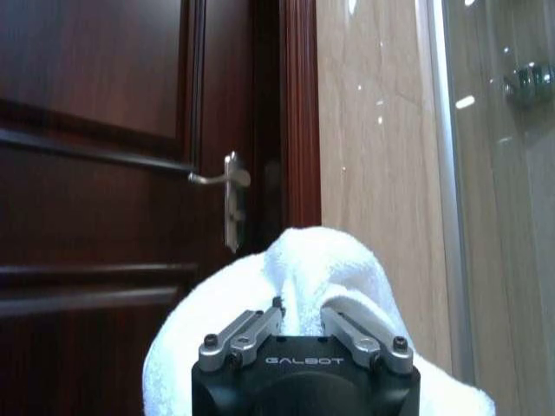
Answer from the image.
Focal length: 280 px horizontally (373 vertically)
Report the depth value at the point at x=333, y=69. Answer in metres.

0.623 metres

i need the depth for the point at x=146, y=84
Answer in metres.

0.500 metres

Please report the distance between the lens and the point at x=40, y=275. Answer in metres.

0.396 metres

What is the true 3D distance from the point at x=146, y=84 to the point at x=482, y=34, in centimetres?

132.5 centimetres

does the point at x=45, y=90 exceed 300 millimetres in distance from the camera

yes

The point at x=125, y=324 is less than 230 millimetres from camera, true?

no

